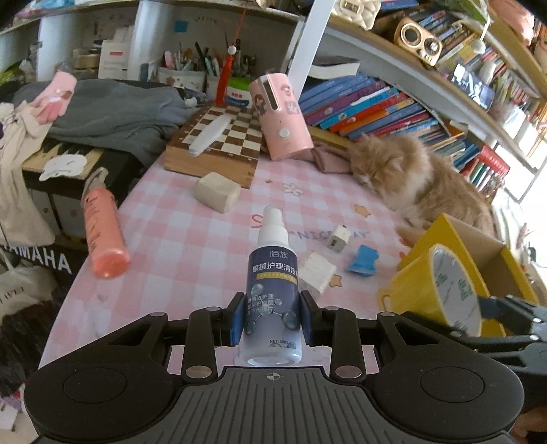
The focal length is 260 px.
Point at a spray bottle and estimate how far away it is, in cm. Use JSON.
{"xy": [272, 297], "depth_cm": 12.8}
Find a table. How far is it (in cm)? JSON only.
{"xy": [178, 253], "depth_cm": 27.5}
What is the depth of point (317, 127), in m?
0.621
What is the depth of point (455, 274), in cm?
18.5
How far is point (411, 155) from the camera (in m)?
0.481
